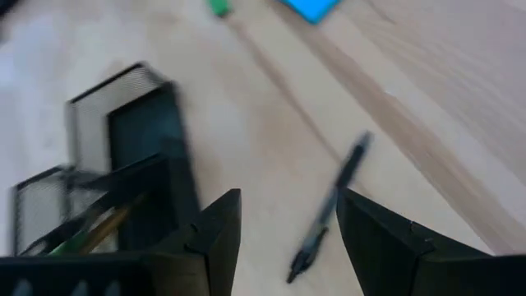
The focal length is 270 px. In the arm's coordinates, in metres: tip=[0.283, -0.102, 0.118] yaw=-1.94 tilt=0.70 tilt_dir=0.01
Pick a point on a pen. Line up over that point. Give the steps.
Pen: at (329, 209)
Where the gripper would land: (322, 213)
Gap right in the picture: about 0.006 m
Gap up in the picture: about 0.003 m
Picture right, in the arm's axes = (cos(yaw), sin(yaw)) = (cos(-1.94), sin(-1.94)) = (-0.361, -0.933)
Picture up, in the arm's axes = (-sin(yaw), cos(yaw)) = (0.933, -0.361)
Move = gap right * picture right + gap up * picture up = 0.006 * (-0.361, -0.933) + 0.003 * (0.933, -0.361) = (0.001, -0.007) m
Target = tip + move = (0.283, -0.102) + (0.001, -0.007) = (0.284, -0.109) m
Length of the move = sqrt(0.001^2 + (-0.007)^2) = 0.007 m
Lined up before moving (within 0.02 m)? 0.007 < 0.02, so yes
